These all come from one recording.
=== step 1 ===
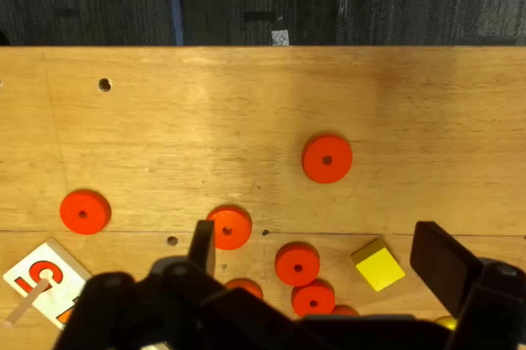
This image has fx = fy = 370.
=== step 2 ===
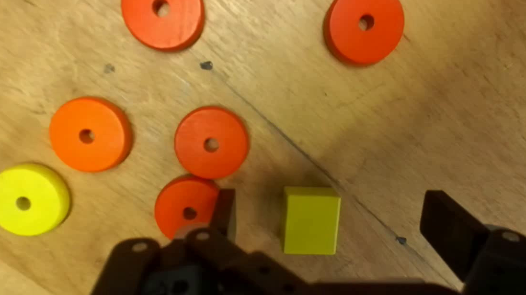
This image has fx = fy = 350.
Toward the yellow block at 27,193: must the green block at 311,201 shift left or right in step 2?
Left.
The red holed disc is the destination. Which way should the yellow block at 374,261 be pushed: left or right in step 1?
Left.
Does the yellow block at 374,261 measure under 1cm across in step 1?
No.
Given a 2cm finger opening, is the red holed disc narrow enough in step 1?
No.
